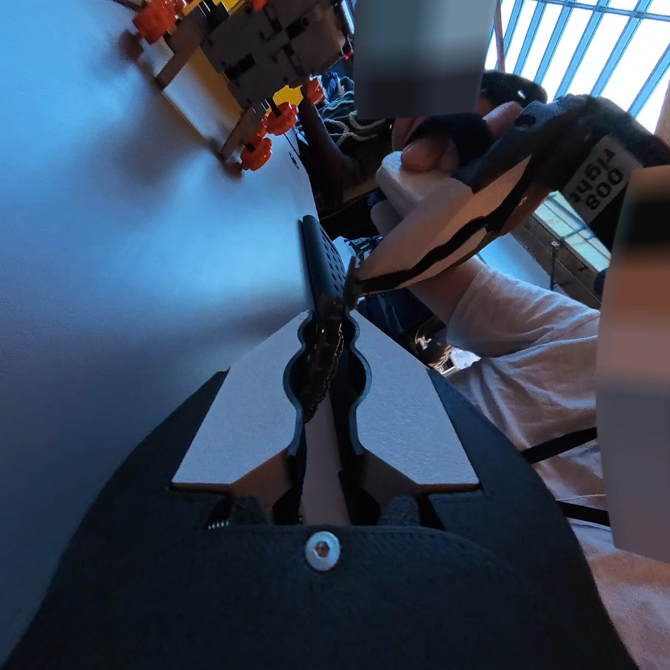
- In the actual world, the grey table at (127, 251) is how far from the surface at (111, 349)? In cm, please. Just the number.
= 5.1
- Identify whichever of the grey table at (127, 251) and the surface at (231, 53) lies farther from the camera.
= surface at (231, 53)
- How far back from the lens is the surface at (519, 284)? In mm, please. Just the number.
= 424
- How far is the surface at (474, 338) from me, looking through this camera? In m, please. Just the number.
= 0.437
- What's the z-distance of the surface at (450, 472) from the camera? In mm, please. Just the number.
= 66
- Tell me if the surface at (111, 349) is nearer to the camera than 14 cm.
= Yes.
